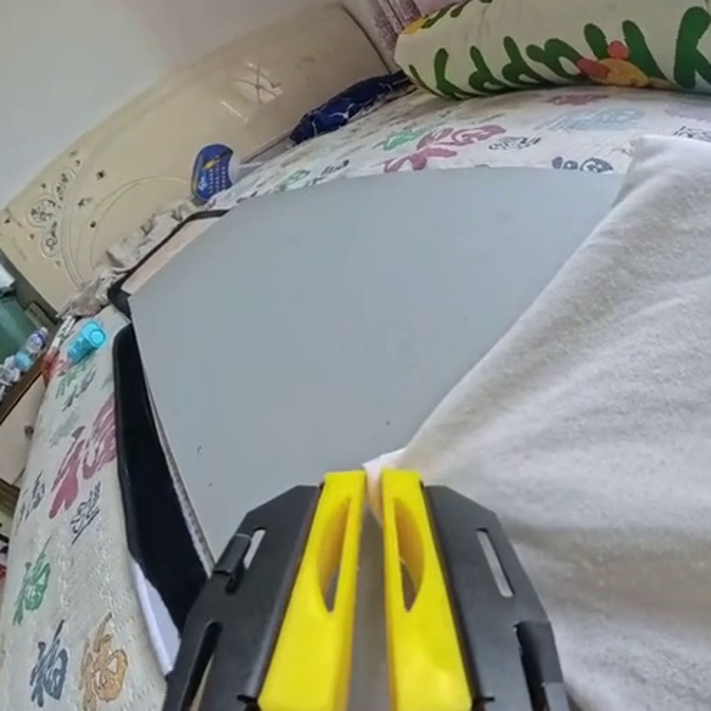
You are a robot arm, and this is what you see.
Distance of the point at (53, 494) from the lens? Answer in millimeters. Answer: approx. 522 mm
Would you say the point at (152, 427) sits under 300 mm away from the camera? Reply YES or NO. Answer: NO
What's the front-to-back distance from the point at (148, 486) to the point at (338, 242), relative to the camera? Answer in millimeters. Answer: approx. 200 mm
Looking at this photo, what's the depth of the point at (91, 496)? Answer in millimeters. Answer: approx. 429 mm
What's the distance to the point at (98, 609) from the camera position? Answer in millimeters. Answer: approx. 272 mm
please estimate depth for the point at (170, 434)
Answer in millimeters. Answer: approx. 395 mm
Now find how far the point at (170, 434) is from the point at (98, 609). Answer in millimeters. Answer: approx. 190 mm
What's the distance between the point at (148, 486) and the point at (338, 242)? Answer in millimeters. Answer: approx. 385 mm
